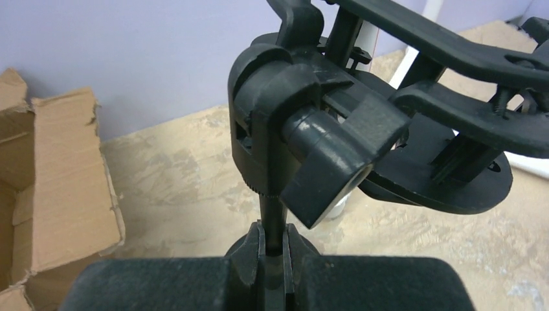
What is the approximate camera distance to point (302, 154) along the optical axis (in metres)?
0.07

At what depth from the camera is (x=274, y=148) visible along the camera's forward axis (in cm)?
7.4

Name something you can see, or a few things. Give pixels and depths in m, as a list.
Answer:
- open cardboard box (52,181): 0.271 m

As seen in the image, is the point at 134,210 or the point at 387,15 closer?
the point at 387,15

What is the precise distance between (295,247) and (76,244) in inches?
8.93

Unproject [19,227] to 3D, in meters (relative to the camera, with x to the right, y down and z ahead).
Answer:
(-0.369, 0.097, 0.394)

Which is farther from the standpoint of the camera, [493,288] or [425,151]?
[425,151]

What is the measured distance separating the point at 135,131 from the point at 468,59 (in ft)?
1.69

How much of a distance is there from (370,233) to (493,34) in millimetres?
496

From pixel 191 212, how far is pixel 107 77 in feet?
0.76

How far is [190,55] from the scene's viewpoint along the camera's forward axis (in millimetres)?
422

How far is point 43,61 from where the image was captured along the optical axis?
1.189 ft

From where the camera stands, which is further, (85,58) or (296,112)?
(85,58)

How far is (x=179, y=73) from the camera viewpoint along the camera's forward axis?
43.8 cm

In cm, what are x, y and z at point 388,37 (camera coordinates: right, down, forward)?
(20.1, -22.2, 51.2)

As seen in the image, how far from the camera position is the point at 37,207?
254 millimetres

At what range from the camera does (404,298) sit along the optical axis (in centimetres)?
3.1

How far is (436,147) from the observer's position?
90 millimetres
